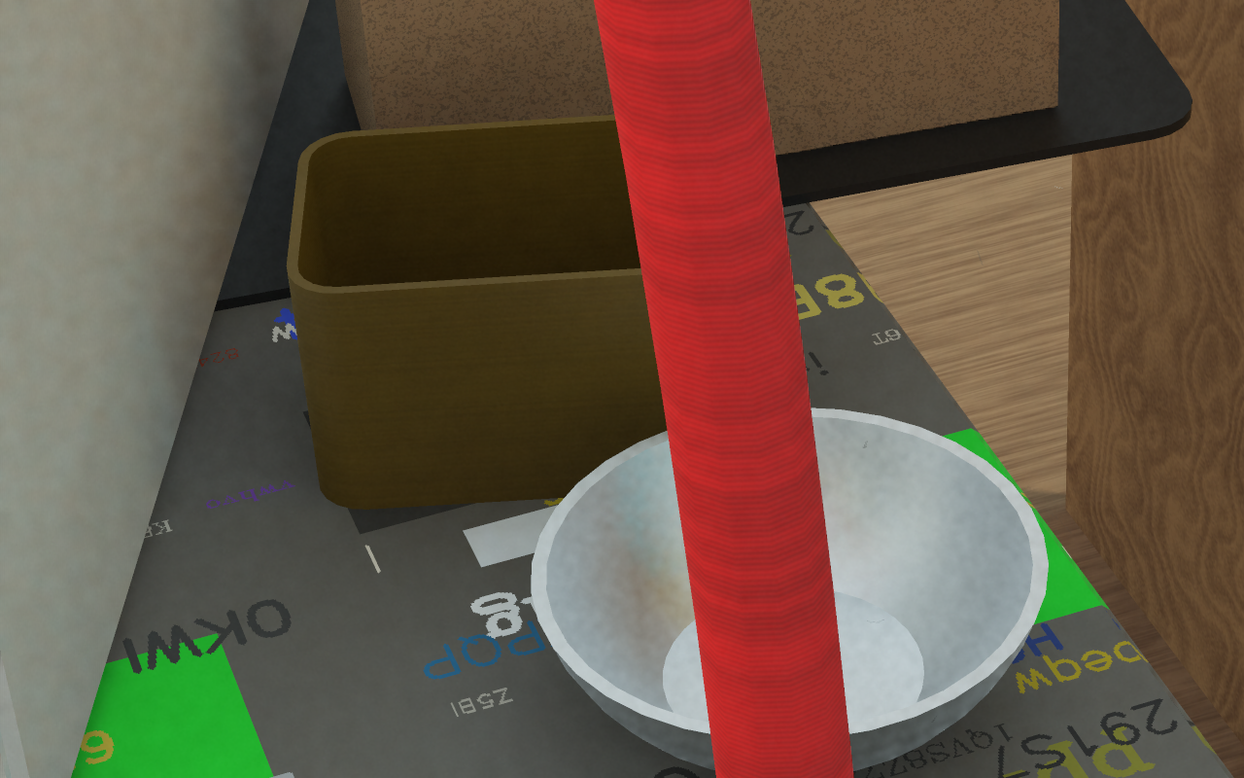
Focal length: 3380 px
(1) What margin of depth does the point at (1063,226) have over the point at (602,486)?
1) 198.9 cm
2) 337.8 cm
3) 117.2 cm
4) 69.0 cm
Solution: 3) 117.2 cm
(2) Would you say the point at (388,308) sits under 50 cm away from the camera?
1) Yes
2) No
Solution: 2) No
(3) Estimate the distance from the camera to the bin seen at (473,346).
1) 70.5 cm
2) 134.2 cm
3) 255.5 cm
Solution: 1) 70.5 cm
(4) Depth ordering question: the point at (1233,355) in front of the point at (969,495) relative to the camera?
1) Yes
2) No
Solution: 2) No
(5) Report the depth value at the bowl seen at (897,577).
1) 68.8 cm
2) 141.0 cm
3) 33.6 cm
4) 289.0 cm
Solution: 1) 68.8 cm
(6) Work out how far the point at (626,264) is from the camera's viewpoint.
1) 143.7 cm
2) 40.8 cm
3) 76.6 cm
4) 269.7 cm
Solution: 3) 76.6 cm
